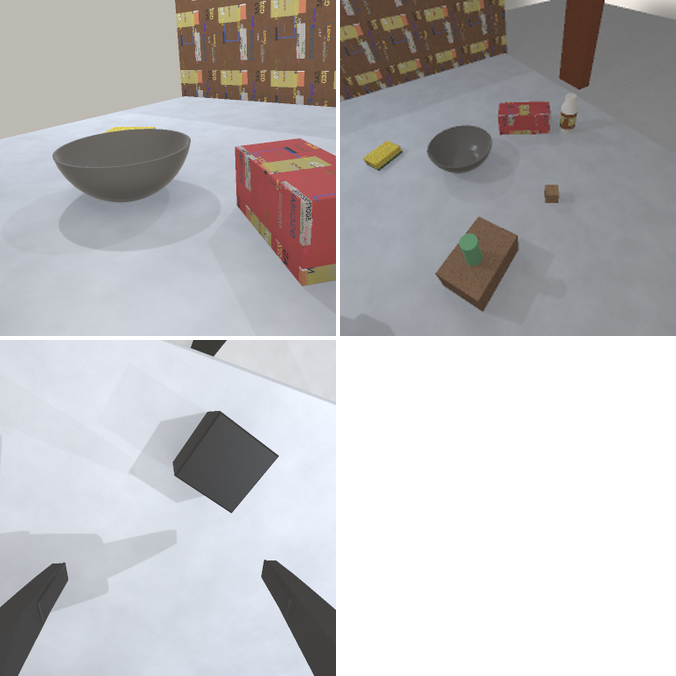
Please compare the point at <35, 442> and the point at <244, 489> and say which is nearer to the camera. The point at <244, 489>.
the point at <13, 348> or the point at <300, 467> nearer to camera The point at <13, 348>.
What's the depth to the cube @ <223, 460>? 110 millimetres.
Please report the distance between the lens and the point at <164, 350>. 123 millimetres.
